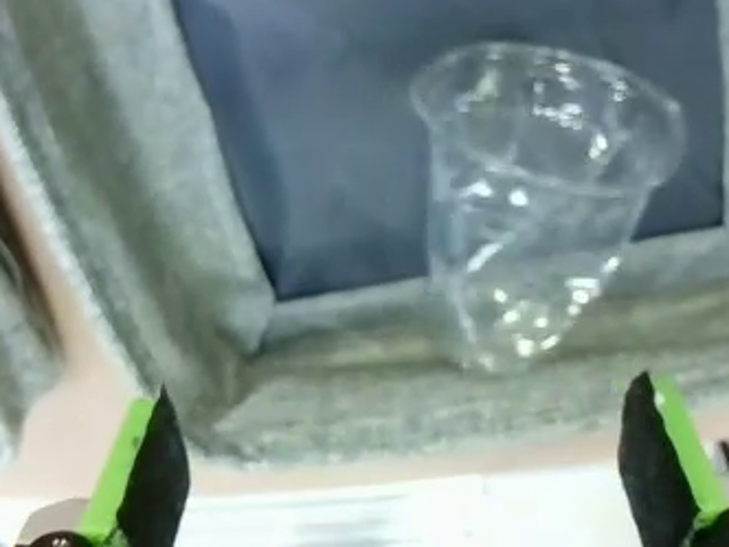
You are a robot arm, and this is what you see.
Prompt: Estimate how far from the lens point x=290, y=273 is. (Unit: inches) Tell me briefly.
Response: The z-distance from the camera to point x=290, y=273 is 13.8 in.

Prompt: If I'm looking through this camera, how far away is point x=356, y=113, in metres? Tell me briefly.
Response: The camera sees point x=356, y=113 at a depth of 0.309 m.

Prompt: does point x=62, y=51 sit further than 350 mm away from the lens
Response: no

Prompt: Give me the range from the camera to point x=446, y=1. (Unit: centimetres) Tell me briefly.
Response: Point x=446, y=1 sits 28.2 cm from the camera.

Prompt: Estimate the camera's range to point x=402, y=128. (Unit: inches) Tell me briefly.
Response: The camera sees point x=402, y=128 at a depth of 12.3 in.

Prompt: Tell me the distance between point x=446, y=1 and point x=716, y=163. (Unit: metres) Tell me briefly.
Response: Between point x=446, y=1 and point x=716, y=163, the distance is 0.133 m.

